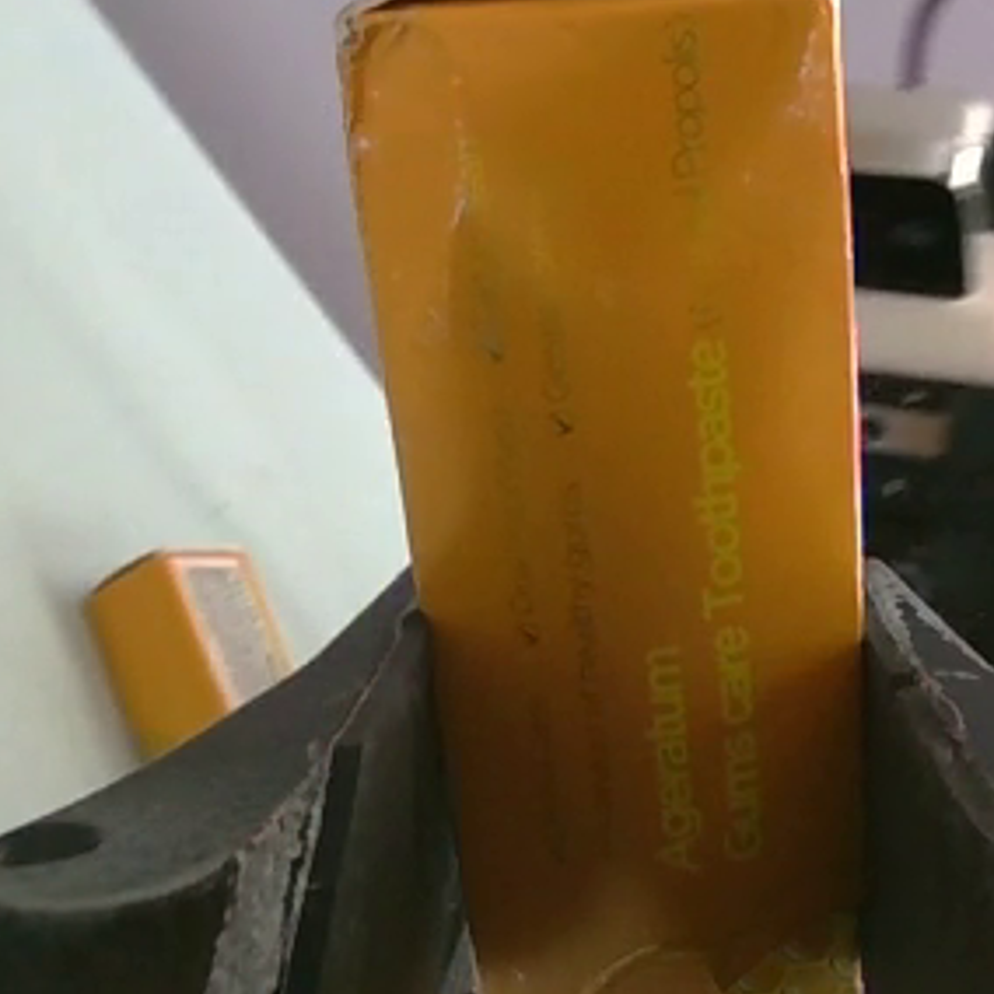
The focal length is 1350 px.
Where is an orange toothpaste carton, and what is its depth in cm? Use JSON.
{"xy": [600, 141], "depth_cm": 10.4}
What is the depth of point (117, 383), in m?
0.591
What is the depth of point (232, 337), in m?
0.697
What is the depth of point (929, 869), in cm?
8.9
